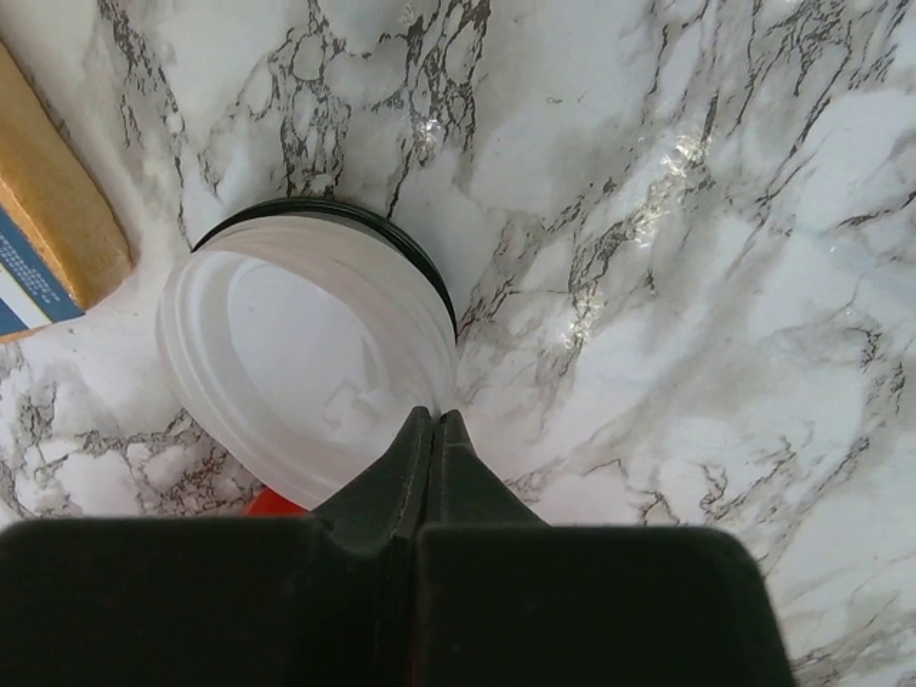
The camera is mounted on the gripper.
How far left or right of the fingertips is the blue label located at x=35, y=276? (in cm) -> left: 12.3 cm
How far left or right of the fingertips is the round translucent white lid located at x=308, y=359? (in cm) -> left: 4.0 cm
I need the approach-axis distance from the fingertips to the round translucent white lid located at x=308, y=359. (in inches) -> 1.0 in
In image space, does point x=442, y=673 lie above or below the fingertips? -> below
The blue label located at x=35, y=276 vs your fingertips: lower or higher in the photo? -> higher
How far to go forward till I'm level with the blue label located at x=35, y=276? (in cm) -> 4.4 cm
